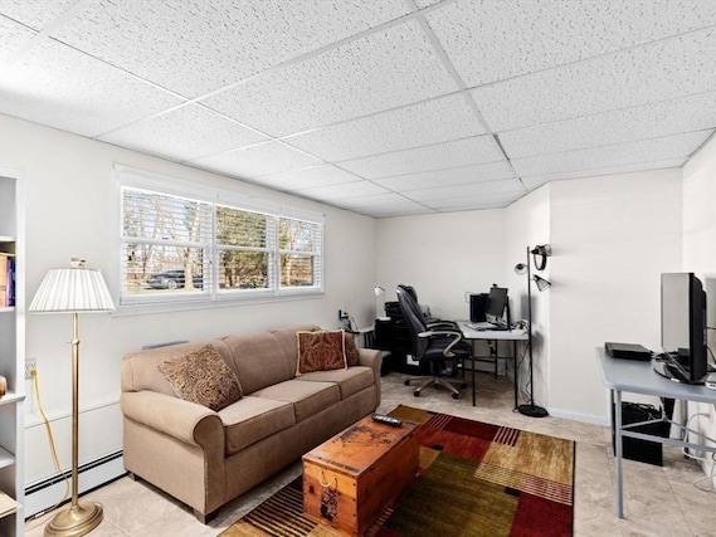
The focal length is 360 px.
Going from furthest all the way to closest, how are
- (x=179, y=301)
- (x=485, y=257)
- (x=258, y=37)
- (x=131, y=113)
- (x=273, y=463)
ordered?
(x=485, y=257)
(x=179, y=301)
(x=273, y=463)
(x=131, y=113)
(x=258, y=37)

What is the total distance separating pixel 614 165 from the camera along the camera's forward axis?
3.13 meters

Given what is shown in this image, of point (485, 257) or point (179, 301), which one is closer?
point (179, 301)

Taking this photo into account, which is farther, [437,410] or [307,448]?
[437,410]

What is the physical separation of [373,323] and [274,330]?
2365 mm

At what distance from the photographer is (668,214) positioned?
324cm

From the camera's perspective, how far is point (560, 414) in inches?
142

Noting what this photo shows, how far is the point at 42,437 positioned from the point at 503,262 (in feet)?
16.9

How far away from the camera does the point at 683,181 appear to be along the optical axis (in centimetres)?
316

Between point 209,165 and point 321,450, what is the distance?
7.91ft

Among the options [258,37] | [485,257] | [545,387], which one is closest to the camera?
[258,37]

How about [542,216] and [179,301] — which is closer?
[179,301]

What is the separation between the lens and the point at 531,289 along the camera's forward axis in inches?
168

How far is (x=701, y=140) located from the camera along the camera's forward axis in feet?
8.38

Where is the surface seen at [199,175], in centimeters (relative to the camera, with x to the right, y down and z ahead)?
(-141, -83, 320)

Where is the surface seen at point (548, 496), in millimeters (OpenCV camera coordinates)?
(1209, 1454, 2341)

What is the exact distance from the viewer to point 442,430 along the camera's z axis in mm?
3303

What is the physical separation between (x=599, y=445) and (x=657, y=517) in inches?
36.6

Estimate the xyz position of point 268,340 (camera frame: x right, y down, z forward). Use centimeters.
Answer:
(-85, 68, 341)

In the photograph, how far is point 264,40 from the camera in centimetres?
141

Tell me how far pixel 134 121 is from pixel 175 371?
1.64 m

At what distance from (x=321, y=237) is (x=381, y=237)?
159cm

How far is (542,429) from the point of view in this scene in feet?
11.0
